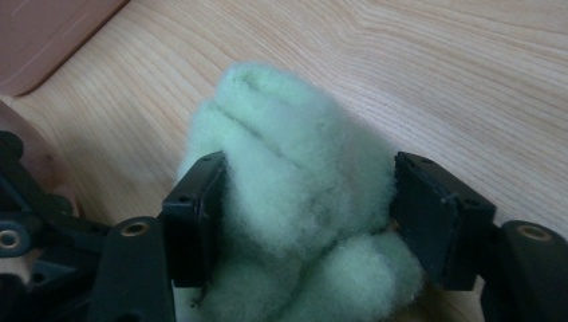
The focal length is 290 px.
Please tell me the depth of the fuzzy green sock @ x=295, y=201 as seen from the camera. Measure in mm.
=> approximately 75 mm
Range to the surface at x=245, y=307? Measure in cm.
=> approximately 7.2 cm
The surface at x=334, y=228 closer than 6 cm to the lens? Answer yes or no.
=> no
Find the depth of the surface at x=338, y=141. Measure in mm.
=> approximately 83 mm
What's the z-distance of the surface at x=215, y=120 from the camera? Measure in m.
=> approximately 0.101 m
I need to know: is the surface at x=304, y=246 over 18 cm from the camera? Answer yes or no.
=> no
